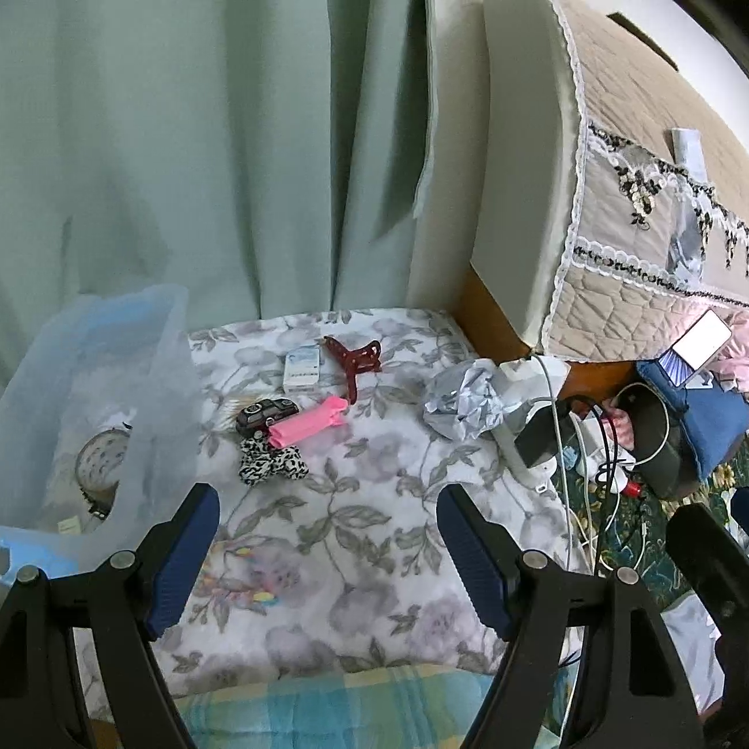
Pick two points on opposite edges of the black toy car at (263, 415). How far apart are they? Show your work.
True size ≈ 6.9 cm
Endpoints: (238, 434), (287, 398)
Apparent size = √((287 - 238)² + (434 - 398)²) = 61 px
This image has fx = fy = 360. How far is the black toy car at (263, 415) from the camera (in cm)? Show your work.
Depth = focal length · true size / apparent size = 360 · 6.9 / 61 = 40.7 cm
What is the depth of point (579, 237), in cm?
28.2
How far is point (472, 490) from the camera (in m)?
0.355
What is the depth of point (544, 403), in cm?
33.6
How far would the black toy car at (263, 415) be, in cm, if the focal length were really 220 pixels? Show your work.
Depth = focal length · true size / apparent size = 220 · 6.9 / 61 = 24.9 cm
